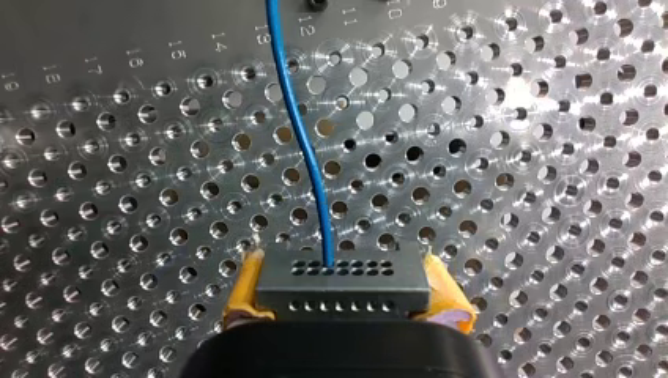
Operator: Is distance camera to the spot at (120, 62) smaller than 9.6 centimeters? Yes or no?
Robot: No
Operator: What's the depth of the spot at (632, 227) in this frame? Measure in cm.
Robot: 23.0 centimeters
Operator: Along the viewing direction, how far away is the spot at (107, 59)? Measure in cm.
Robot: 21.8 centimeters
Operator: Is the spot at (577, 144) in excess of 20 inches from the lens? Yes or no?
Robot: No
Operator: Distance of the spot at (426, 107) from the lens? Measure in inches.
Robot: 8.7 inches
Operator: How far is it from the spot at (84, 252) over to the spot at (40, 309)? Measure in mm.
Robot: 40 millimeters
